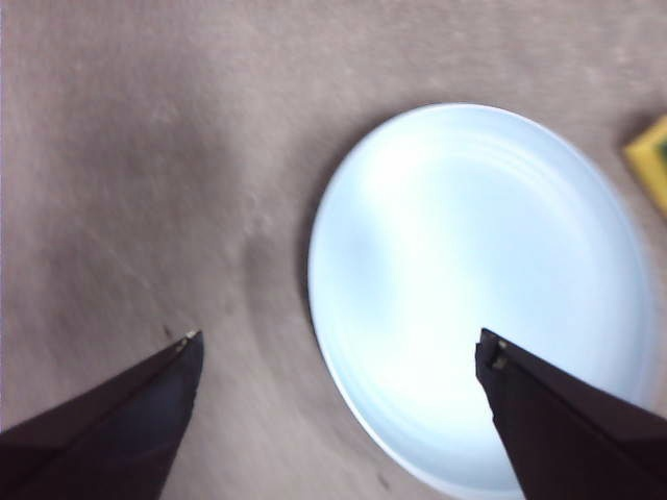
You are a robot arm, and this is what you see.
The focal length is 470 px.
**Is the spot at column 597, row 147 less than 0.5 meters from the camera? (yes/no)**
yes

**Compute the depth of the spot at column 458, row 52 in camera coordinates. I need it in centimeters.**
30.9 centimeters

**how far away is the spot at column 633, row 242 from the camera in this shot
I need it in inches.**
11.1 inches

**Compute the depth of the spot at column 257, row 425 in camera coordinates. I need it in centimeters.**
22.2 centimeters

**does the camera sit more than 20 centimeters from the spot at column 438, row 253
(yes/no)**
yes

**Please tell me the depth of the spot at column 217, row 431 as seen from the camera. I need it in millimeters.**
217 millimeters

